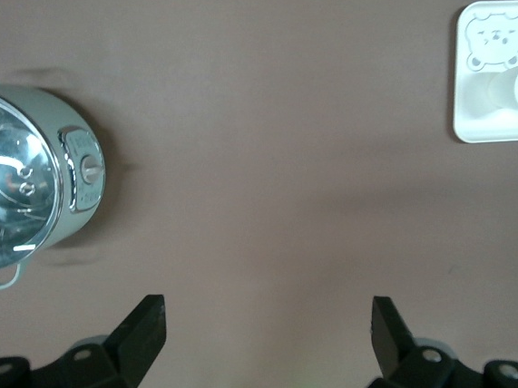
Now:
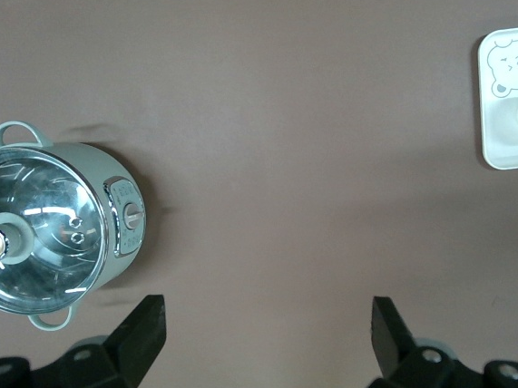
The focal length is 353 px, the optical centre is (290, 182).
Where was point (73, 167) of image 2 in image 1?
[24, 112]
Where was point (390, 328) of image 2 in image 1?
on the gripper
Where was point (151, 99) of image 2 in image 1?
[114, 44]
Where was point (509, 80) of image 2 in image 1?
[484, 54]
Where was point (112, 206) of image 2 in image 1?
[68, 158]
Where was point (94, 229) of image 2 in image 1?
[47, 183]
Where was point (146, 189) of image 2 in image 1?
[106, 144]
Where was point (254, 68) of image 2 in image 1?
[229, 19]
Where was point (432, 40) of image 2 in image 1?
[414, 6]
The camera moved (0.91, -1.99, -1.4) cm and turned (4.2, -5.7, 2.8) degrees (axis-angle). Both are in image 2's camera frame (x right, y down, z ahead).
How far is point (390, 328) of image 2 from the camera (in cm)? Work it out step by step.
Same point in image 1: it moves with the camera, so can't triangulate
Estimated depth: about 12.1 cm
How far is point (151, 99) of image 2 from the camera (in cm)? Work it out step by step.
Same point in image 1: (114, 44)
Lens distortion: small
With the camera's turn undone = (114, 44) rotated by (-4.2, 5.7, -2.8) degrees = (154, 85)
Shift in y = 85 - 99 = -14 px
Pixels from centre = 85 - 182 = -97 px
Depth = (focal length * move down - pixels from centre * move ahead) / shift = (353 * (-1.99) - (-97) * (-1.4)) / (-14) = (-702.47 - 135.8) / (-14) = -838.27 / (-14) = 59.9 cm
